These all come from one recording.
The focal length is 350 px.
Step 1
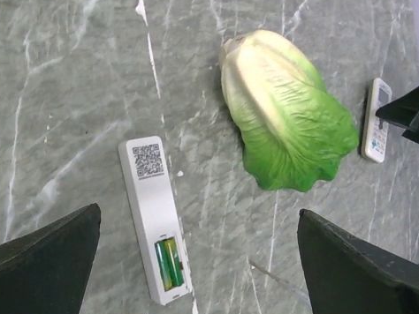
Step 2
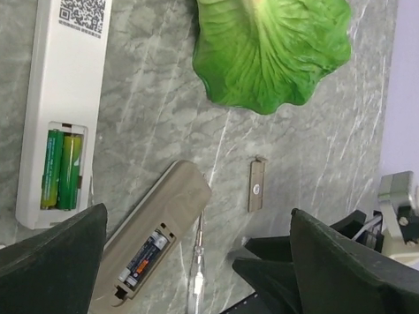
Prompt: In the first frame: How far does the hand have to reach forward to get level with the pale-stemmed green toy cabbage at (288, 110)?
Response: approximately 0.175 m

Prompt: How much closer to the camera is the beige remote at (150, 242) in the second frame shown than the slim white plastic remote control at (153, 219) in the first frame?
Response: 0.048 m

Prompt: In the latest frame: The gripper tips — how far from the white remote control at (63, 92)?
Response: approximately 0.108 m

